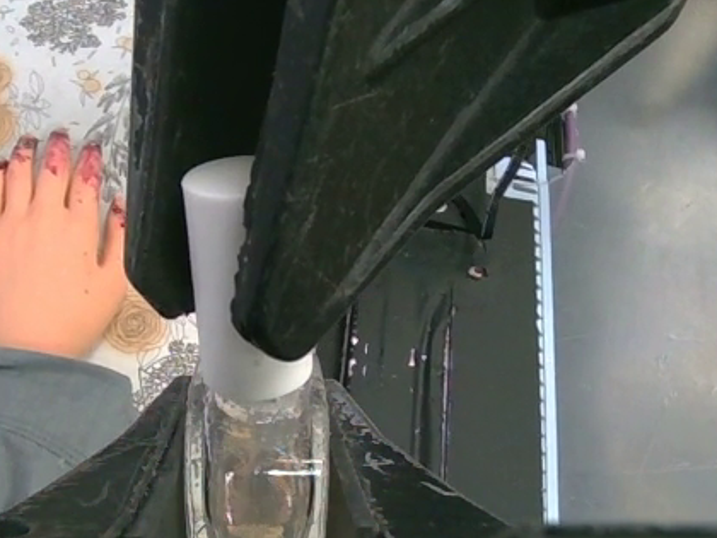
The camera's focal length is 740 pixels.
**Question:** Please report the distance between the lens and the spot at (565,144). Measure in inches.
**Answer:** 22 in

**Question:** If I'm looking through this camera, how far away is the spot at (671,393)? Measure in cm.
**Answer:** 49 cm

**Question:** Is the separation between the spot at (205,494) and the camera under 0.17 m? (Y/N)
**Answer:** Y

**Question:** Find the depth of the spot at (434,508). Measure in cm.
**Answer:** 8 cm

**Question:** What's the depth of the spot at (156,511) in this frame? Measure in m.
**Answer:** 0.08 m

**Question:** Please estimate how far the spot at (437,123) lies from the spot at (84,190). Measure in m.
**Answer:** 0.36 m

